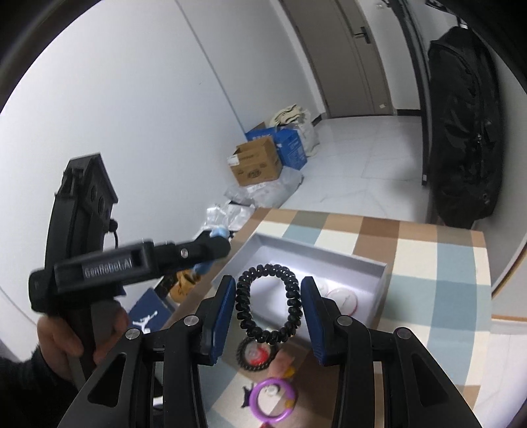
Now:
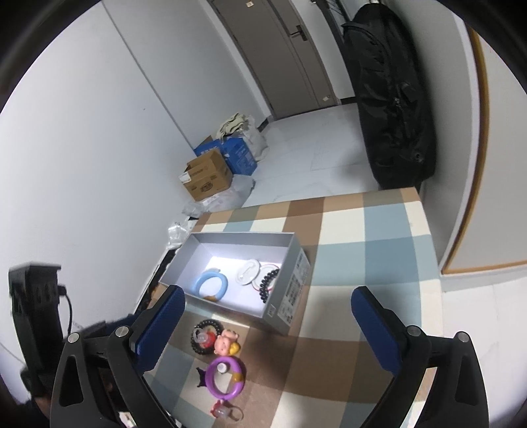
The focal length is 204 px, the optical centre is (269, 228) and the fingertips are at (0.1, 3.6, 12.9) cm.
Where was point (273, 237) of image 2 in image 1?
[356, 262]
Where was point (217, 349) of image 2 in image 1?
[270, 368]
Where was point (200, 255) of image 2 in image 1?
[260, 257]
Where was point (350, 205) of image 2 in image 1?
[424, 237]
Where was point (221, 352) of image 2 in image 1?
[274, 373]
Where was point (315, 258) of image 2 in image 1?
[387, 288]
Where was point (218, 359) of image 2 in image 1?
[270, 380]
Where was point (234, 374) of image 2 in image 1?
[285, 399]
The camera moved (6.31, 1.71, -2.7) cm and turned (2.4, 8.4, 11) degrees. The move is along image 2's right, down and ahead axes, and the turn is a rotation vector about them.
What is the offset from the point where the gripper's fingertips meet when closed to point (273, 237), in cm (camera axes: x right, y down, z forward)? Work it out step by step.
Match in image 1: (356, 262)
Lens distortion: too large to triangulate
Estimated depth: about 22.3 cm
Right of the camera = (x - centre x) * depth / focal length = (273 - 269) * 22.3 / 204 = 0.4 cm
Down from the camera = (y - centre y) * depth / focal length = (237 - 228) * 22.3 / 204 = 1.0 cm
From the fingertips = (right, down, depth) - fingertips = (0.4, 1.0, 22.3) - (0.1, 3.6, 12.9) = (0.3, -2.6, 9.4) cm
Between the fingers? no
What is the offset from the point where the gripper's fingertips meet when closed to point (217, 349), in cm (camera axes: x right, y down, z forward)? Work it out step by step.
Match in image 1: (270, 368)
Lens distortion: too large to triangulate
Estimated depth: about 18.7 cm
Right of the camera: about -5.5 cm
Down from the camera: about 13.0 cm
From the fingertips = (right, down, depth) - fingertips = (-5.5, 13.0, 18.7) - (0.1, 3.6, 12.9) = (-5.6, 9.4, 5.8) cm
Between the fingers? no
